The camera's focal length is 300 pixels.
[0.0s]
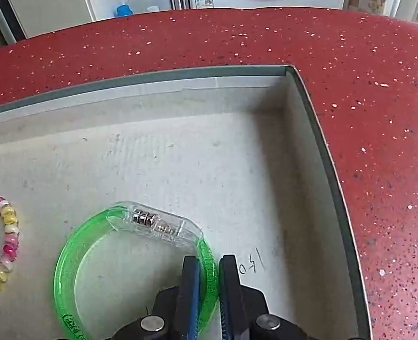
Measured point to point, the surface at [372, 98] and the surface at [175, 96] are 14.1 cm apart.
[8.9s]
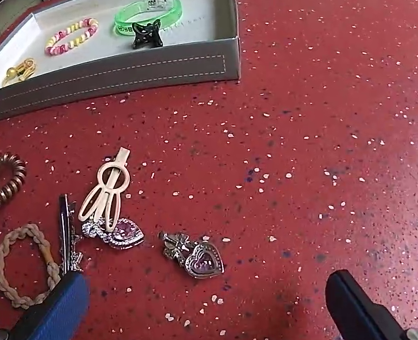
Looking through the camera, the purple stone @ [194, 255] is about 13.9 cm away.
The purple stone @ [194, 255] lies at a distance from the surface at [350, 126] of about 13.1 cm.
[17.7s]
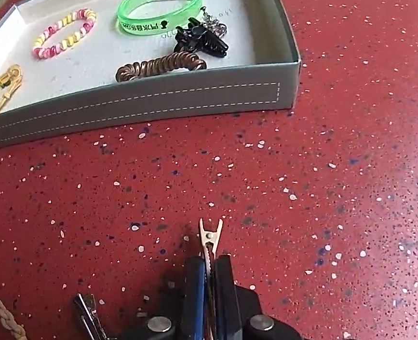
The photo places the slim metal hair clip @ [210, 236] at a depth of 14.0 cm.
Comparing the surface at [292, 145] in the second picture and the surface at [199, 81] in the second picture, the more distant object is the surface at [199, 81] in the second picture.
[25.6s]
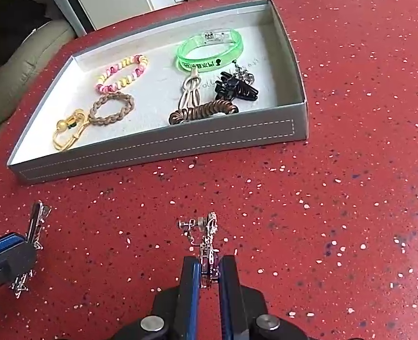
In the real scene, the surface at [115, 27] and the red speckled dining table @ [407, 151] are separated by 52.2 cm, point to point.
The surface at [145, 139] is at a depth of 22.4 cm.
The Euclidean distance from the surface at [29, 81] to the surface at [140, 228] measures 91.1 cm.
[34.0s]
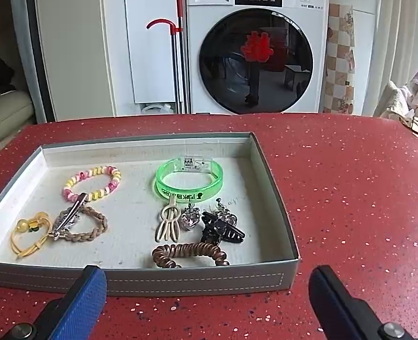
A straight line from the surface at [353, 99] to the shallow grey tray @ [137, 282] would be 147.8 cm long.
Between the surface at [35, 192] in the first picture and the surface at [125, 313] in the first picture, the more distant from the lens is the surface at [35, 192] in the first picture.
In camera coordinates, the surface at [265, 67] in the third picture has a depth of 14.2 cm.
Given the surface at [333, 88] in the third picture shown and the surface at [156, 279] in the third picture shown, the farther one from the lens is the surface at [333, 88] in the third picture shown.
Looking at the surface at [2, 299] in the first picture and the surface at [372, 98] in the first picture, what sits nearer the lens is the surface at [2, 299] in the first picture.
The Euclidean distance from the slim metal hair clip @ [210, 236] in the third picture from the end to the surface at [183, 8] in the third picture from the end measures 17.9 cm.
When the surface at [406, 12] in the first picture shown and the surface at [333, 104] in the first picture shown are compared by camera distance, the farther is the surface at [406, 12] in the first picture shown.
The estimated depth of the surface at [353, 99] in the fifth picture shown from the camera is 136.4 cm.
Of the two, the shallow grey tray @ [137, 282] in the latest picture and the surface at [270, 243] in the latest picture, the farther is the surface at [270, 243] in the latest picture.
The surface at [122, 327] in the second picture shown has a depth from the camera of 12.6 cm.
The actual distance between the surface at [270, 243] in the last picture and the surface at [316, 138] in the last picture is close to 24.6 cm.
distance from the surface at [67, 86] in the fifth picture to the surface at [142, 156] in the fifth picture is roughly 81.3 cm
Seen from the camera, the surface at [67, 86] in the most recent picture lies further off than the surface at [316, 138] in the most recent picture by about 55.4 cm.
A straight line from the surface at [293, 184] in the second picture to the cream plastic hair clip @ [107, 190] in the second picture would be 10.4 cm long.
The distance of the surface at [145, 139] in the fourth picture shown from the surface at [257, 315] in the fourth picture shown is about 17.2 cm.
